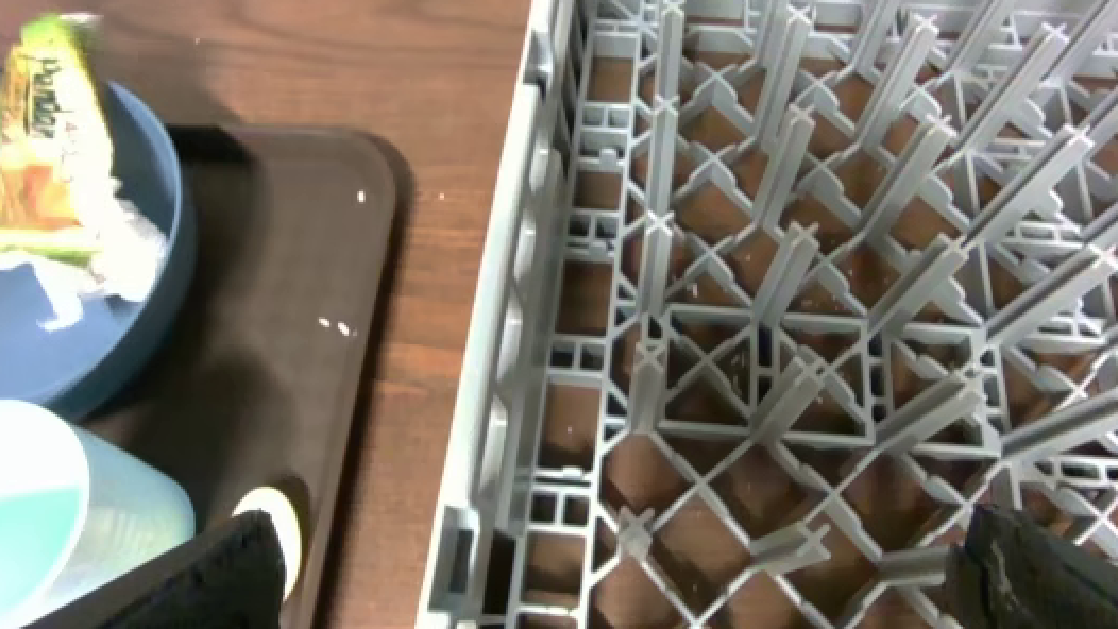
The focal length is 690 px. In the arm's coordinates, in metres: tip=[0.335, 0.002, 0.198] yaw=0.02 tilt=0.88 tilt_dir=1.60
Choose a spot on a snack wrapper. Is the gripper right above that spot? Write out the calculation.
Snack wrapper: at (41, 215)
Spot straight below the gripper: (618, 619)
Gap right in the picture ≈ -0.258 m
Gap up in the picture ≈ 0.162 m
Picture right, in the arm's axes = (cos(yaw), sin(yaw)) = (cos(0.02), sin(0.02)) = (1.000, 0.020)
Picture up, in the arm's axes = (-sin(yaw), cos(yaw)) = (-0.020, 1.000)
Move = gap right × picture right + gap up × picture up = -0.258 × (1.000, 0.020) + 0.162 × (-0.020, 1.000) = (-0.261, 0.157) m
Goal = tip + move = (0.335, 0.002) + (-0.261, 0.157) = (0.074, 0.159) m
Length of the move = √((-0.261)² + 0.157²) = 0.305 m
Lined up (within 0.02 m)? 0.305 ≥ 0.02, so no
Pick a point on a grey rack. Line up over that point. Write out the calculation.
Grey rack: at (885, 296)
Spot straight below the gripper: (618, 619)
Gap right in the picture ≈ 0.116 m
Gap up in the picture ≈ 0.128 m
Picture right, in the arm's axes = (cos(yaw), sin(yaw)) = (cos(0.02), sin(0.02)) = (1.000, 0.020)
Picture up, in the arm's axes = (-sin(yaw), cos(yaw)) = (-0.020, 1.000)
Move = gap right × picture right + gap up × picture up = 0.116 × (1.000, 0.020) + 0.128 × (-0.020, 1.000) = (0.113, 0.130) m
Goal = tip + move = (0.335, 0.002) + (0.113, 0.130) = (0.448, 0.132) m
Length of the move = √(0.113² + 0.130²) = 0.172 m
Already lined up (within 0.02 m)? 0.172 ≥ 0.02, so no
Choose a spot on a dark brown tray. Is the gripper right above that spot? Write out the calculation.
Dark brown tray: at (234, 415)
Spot straight below the gripper: (618, 619)
Gap right in the picture ≈ -0.176 m
Gap up in the picture ≈ 0.086 m
Picture right, in the arm's axes = (cos(yaw), sin(yaw)) = (cos(0.02), sin(0.02)) = (1.000, 0.020)
Picture up, in the arm's axes = (-sin(yaw), cos(yaw)) = (-0.020, 1.000)
Move = gap right × picture right + gap up × picture up = -0.176 × (1.000, 0.020) + 0.086 × (-0.020, 1.000) = (-0.178, 0.082) m
Goal = tip + move = (0.335, 0.002) + (-0.178, 0.082) = (0.157, 0.084) m
Length of the move = √((-0.178)² + 0.082²) = 0.196 m
Lined up (within 0.02 m)? 0.196 ≥ 0.02, so no
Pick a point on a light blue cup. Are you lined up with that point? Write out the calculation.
Light blue cup: at (88, 508)
Spot straight below the gripper: (618, 619)
Gap right in the picture ≈ -0.167 m
Gap up in the picture ≈ 0.028 m
Picture right, in the arm's axes = (cos(yaw), sin(yaw)) = (cos(0.02), sin(0.02)) = (1.000, 0.020)
Picture up, in the arm's axes = (-sin(yaw), cos(yaw)) = (-0.020, 1.000)
Move = gap right × picture right + gap up × picture up = -0.167 × (1.000, 0.020) + 0.028 × (-0.020, 1.000) = (-0.168, 0.025) m
Goal = tip + move = (0.335, 0.002) + (-0.168, 0.025) = (0.167, 0.027) m
Length of the move = √((-0.168)² + 0.025²) = 0.170 m
Lined up (within 0.02 m)? 0.170 ≥ 0.02, so no
